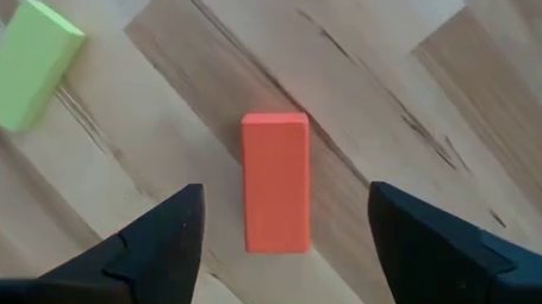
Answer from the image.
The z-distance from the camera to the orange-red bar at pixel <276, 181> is 0.17 m.
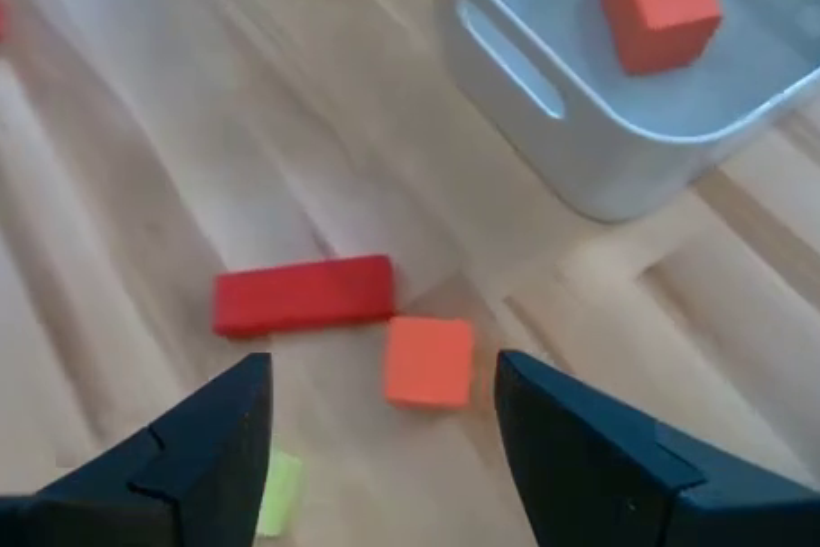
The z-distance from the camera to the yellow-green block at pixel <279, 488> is 0.22 m.
